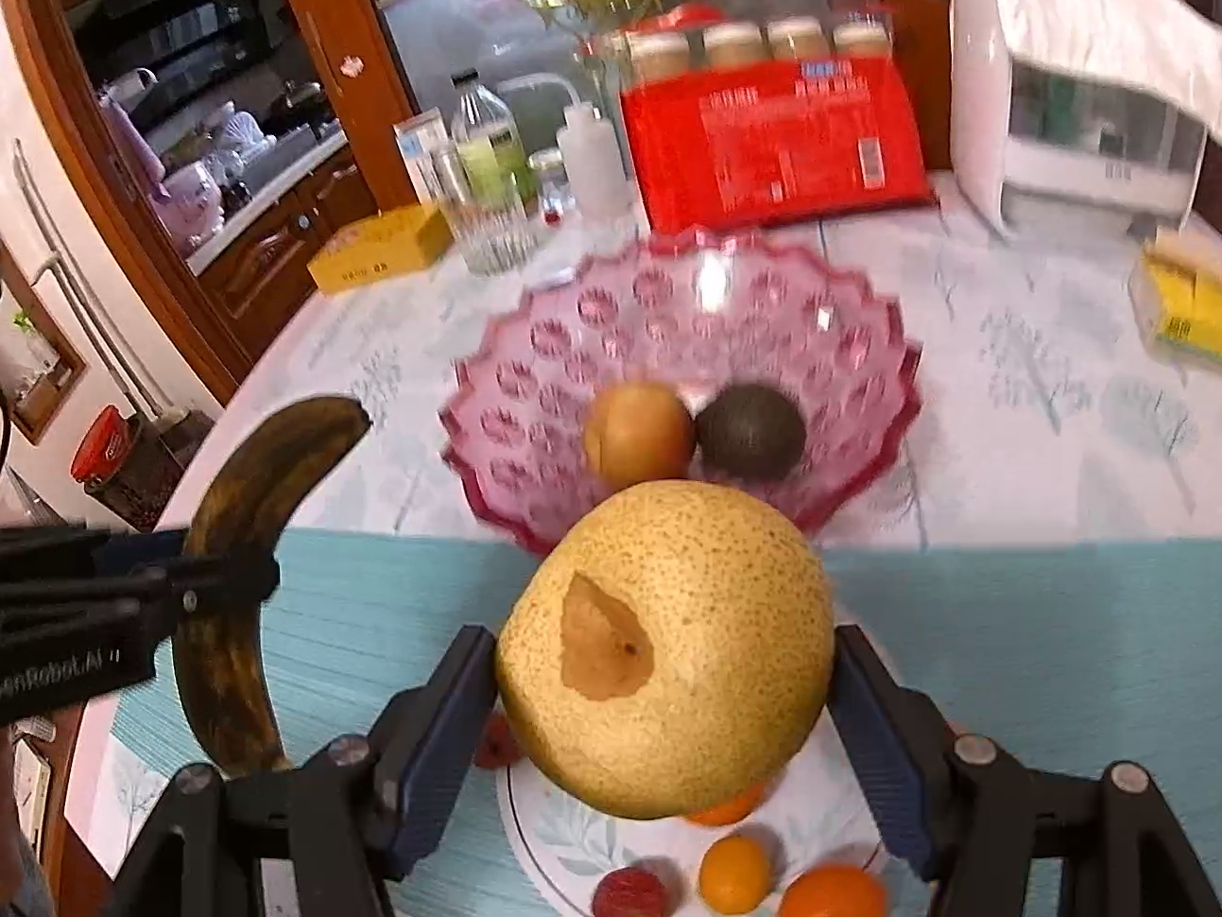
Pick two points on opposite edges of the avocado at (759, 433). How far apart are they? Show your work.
Actual span ≈ 5.9 cm
Endpoints: (696, 436), (807, 431)
Apparent span = √((807 − 696)² + (436 − 431)²) = 111 px
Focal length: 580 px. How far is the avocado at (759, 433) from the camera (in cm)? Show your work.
Depth = focal length × actual span / apparent span = 580 × 5.9 / 111 = 30.8 cm
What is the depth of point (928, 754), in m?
0.07
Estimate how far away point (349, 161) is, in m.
1.46
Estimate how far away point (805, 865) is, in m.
0.21
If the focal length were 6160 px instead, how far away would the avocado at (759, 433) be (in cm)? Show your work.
Depth = focal length × actual span / apparent span = 6160 × 5.9 / 111 = 327.4 cm
